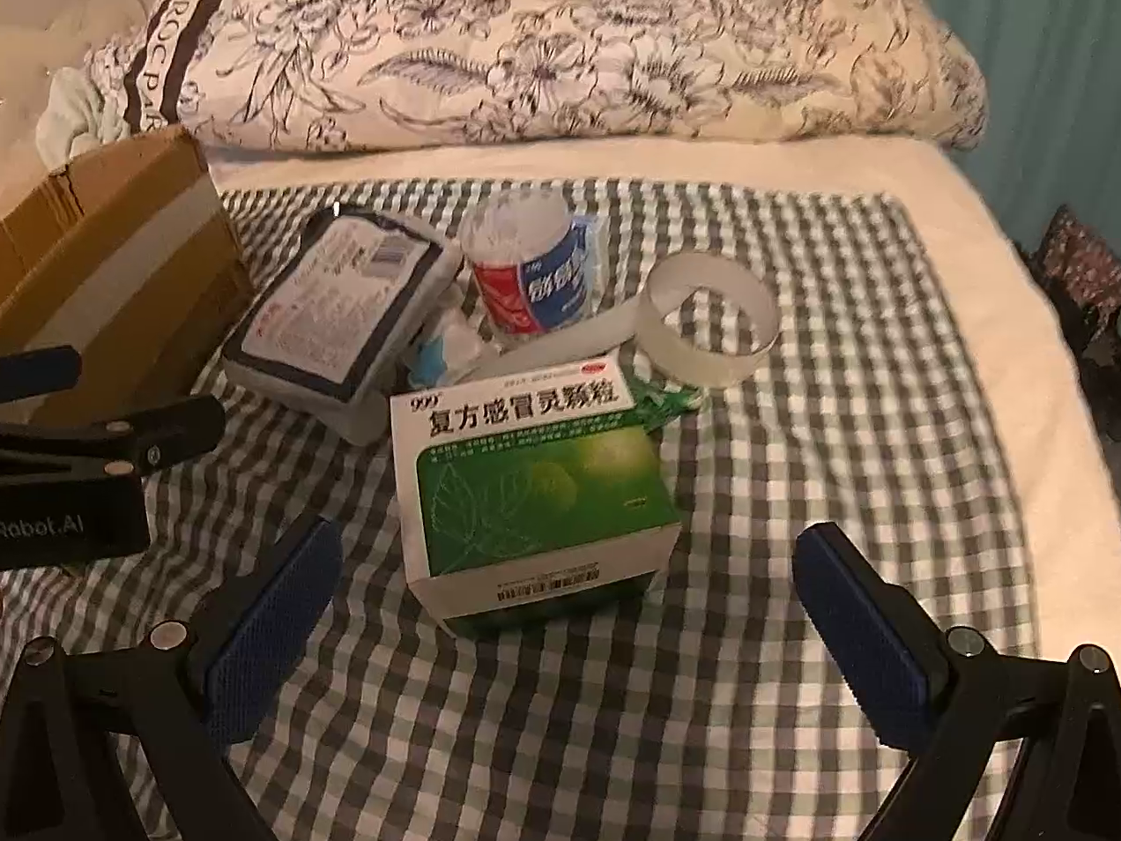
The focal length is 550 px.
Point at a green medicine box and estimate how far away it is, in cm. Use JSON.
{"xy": [533, 498], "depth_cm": 17.4}
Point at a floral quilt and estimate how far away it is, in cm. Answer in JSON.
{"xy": [493, 13], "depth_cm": 46.7}
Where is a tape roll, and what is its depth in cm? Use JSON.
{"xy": [685, 271], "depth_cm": 32.9}
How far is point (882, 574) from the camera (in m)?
0.210
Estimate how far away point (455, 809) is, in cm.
15.7
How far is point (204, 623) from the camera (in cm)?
6.5
